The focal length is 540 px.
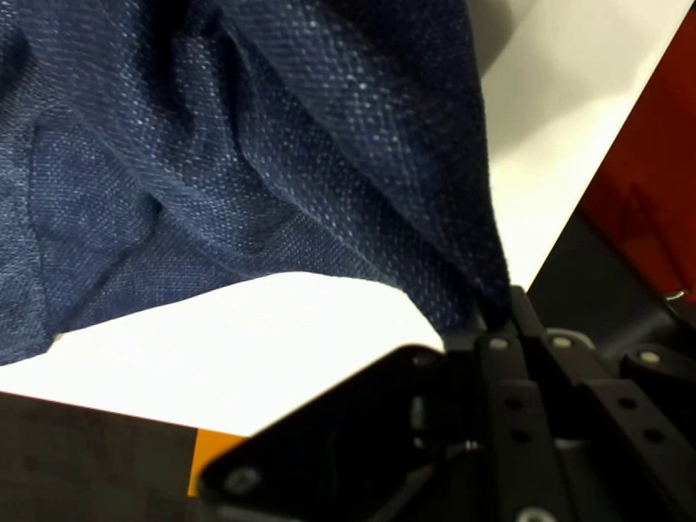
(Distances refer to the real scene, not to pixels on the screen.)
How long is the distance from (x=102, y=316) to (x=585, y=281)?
60.9cm

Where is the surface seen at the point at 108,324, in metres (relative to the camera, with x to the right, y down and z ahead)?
(-0.212, 0.057, 0.503)

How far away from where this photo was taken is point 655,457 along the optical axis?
7.8 cm

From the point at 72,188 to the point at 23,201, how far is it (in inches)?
1.71

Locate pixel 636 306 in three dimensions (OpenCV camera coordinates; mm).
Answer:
(426, 67, 759)

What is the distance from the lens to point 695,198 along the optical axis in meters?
1.199

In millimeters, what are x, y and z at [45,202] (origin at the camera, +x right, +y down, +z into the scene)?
(-220, -43, 416)

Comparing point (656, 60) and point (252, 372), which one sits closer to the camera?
point (656, 60)

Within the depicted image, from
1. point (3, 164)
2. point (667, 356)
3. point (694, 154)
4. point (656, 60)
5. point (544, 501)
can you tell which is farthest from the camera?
point (694, 154)

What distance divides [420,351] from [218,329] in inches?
16.01

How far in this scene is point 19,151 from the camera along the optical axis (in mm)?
401

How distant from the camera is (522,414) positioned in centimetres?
9.2

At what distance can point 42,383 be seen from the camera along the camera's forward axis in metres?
0.547

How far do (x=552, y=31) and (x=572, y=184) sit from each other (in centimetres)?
11.8

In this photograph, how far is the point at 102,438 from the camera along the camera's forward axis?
1762mm

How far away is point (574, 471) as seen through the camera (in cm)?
8.7

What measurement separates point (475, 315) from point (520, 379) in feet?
0.158

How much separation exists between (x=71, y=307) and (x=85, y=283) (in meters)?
0.038

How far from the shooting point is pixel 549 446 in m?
0.084

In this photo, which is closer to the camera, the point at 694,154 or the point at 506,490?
the point at 506,490

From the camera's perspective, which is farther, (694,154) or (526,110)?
(694,154)

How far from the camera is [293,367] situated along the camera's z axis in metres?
0.525

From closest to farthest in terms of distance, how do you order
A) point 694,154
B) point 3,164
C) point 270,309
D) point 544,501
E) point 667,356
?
point 544,501, point 667,356, point 3,164, point 270,309, point 694,154
